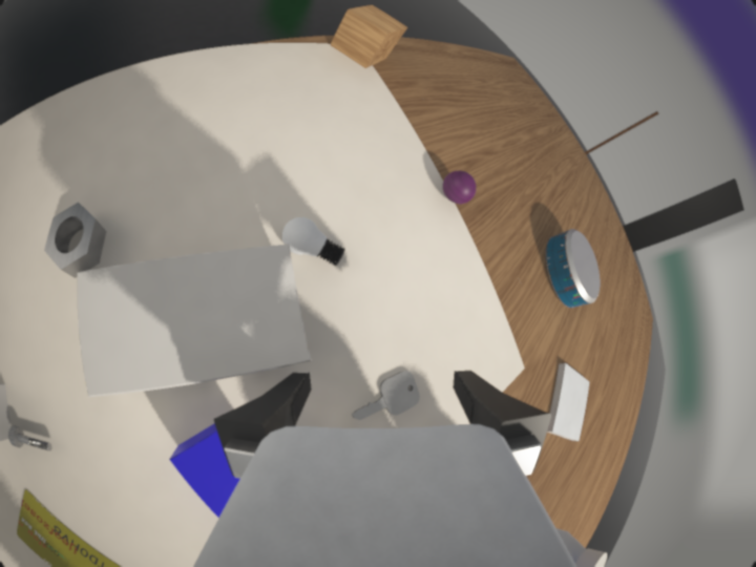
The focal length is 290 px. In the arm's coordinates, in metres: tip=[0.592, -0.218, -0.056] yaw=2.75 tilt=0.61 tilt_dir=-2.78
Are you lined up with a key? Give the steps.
Key: at (393, 396)
Going straight down, the gripper lands at: (349, 377)
Offset right in the picture ≈ 0.027 m
Offset up in the picture ≈ -0.012 m
Picture right, in the arm's axes = (cos(yaw), sin(yaw)) = (cos(2.75), sin(2.75)) = (-0.924, 0.382)
Picture up, in the arm's axes = (-sin(yaw), cos(yaw)) = (-0.382, -0.924)
Move = offset right * picture right + offset up * picture up = 0.027 * (-0.924, 0.382) + (-0.012) * (-0.382, -0.924) = (-0.020, 0.021) m
Goal = tip + move = (0.592, -0.218) + (-0.020, 0.021) = (0.572, -0.197) m
Distance to move = sqrt((-0.020)^2 + 0.021^2) = 0.029 m
Lined up (within 0.02 m)? 0.029 >= 0.02, so no
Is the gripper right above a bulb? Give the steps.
Bulb: at (311, 240)
Going straight down, the gripper lands at: (349, 377)
Offset right in the picture ≈ -0.029 m
Offset up in the picture ≈ 0.069 m
Picture right, in the arm's axes = (cos(yaw), sin(yaw)) = (cos(2.75), sin(2.75)) = (-0.924, 0.382)
Picture up, in the arm's axes = (-sin(yaw), cos(yaw)) = (-0.382, -0.924)
Move = offset right * picture right + offset up * picture up = -0.029 * (-0.924, 0.382) + 0.069 * (-0.382, -0.924) = (0.000, -0.075) m
Goal = tip + move = (0.592, -0.218) + (0.000, -0.075) = (0.592, -0.293) m
Distance to move = sqrt(0.000^2 + (-0.075)^2) = 0.075 m
Lined up (within 0.02 m)? 0.075 >= 0.02, so no
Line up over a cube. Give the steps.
Cube: at (368, 35)
Going straight down, the gripper lands at: (349, 377)
Offset right in the picture ≈ -0.006 m (measured in the arm's xy plane; from this camera angle, the point appears right of the landing spot)
Offset up in the picture ≈ 0.278 m
Picture right, in the arm's axes = (cos(yaw), sin(yaw)) = (cos(2.75), sin(2.75)) = (-0.924, 0.382)
Picture up, in the arm's axes = (-sin(yaw), cos(yaw)) = (-0.382, -0.924)
Move = offset right * picture right + offset up * picture up = -0.006 * (-0.924, 0.382) + 0.278 * (-0.382, -0.924) = (-0.101, -0.259) m
Goal = tip + move = (0.592, -0.218) + (-0.101, -0.259) = (0.491, -0.477) m
Distance to move = sqrt((-0.101)^2 + (-0.259)^2) = 0.278 m
Lined up before moving (within 0.02 m)? 0.278 >= 0.02, so no
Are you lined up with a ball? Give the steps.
Ball: at (459, 187)
Going straight down, the gripper lands at: (349, 377)
Offset right in the picture ≈ 0.077 m
Offset up in the picture ≈ 0.131 m
Picture right, in the arm's axes = (cos(yaw), sin(yaw)) = (cos(2.75), sin(2.75)) = (-0.924, 0.382)
Picture up, in the arm's axes = (-sin(yaw), cos(yaw)) = (-0.382, -0.924)
Move = offset right * picture right + offset up * picture up = 0.077 * (-0.924, 0.382) + 0.131 * (-0.382, -0.924) = (-0.121, -0.092) m
Goal = tip + move = (0.592, -0.218) + (-0.121, -0.092) = (0.471, -0.310) m
Distance to move = sqrt((-0.121)^2 + (-0.092)^2) = 0.152 m
Lined up (within 0.02 m)? 0.152 >= 0.02, so no
